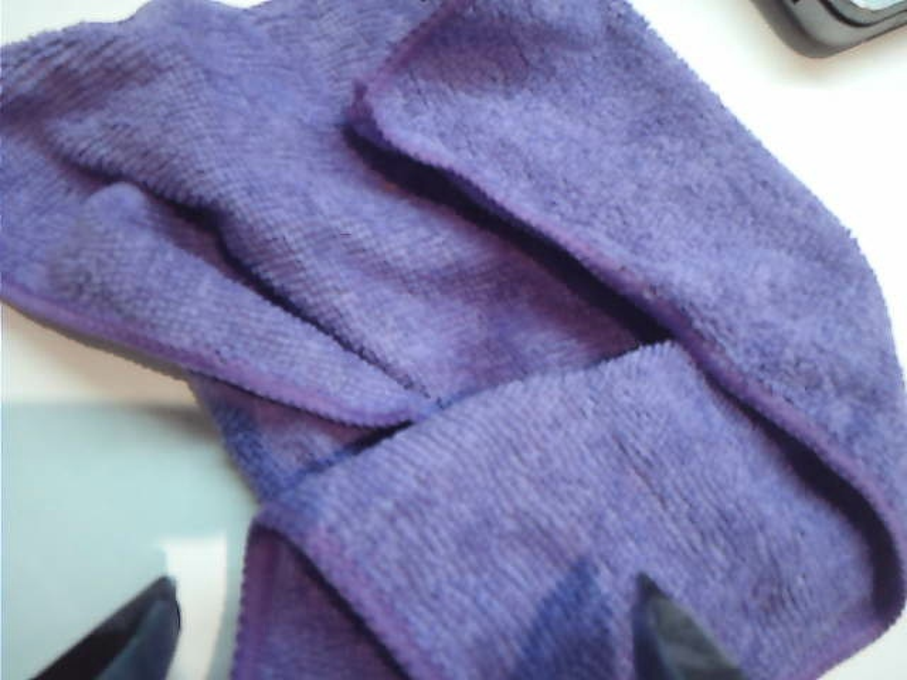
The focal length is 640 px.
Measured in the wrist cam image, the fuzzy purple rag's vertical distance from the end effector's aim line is 0.4 cm up.
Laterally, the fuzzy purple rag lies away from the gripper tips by 2.4 cm to the right.
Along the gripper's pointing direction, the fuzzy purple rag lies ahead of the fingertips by 7.1 cm.
